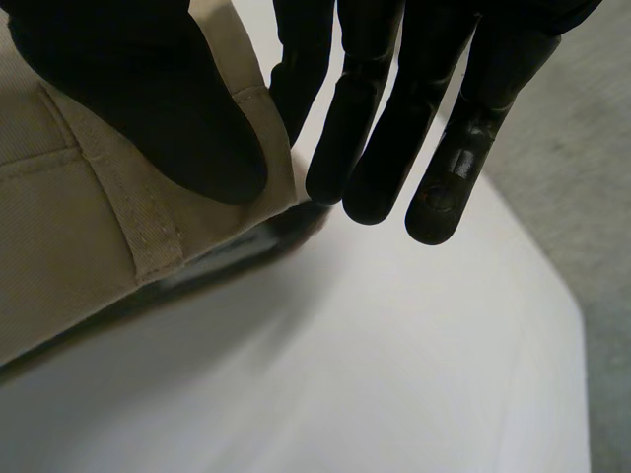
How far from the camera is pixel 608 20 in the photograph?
0.482 m

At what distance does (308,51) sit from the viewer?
0.452ft

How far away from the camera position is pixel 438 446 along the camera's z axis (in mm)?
246

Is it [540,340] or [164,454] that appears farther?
[540,340]

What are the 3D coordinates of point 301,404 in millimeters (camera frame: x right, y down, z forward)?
(-6, 87, 197)

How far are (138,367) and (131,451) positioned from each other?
0.101 feet

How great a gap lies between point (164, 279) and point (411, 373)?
0.175 m

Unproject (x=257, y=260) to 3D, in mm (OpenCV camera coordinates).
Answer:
(-31, 16, 223)

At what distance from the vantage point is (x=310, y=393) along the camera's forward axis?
203 millimetres

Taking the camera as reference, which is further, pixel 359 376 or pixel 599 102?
pixel 599 102

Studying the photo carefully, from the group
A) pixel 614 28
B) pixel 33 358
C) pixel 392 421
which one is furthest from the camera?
pixel 614 28

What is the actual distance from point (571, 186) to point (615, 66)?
0.163 meters

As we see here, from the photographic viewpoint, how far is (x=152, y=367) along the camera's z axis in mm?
161

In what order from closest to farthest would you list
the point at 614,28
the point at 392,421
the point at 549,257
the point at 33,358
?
the point at 33,358 < the point at 392,421 < the point at 614,28 < the point at 549,257

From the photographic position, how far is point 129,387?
0.152 m

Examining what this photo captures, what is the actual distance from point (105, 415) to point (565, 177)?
635 millimetres

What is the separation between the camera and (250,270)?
0.711 ft

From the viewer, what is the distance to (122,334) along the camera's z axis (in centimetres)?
16.0

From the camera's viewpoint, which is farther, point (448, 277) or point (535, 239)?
point (535, 239)

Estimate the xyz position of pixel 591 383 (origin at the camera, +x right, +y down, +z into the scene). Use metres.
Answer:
(0.361, 0.195, 0.498)

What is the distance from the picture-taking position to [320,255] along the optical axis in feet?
0.856

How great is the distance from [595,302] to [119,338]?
2.265 feet

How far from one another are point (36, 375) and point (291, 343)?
0.115 m
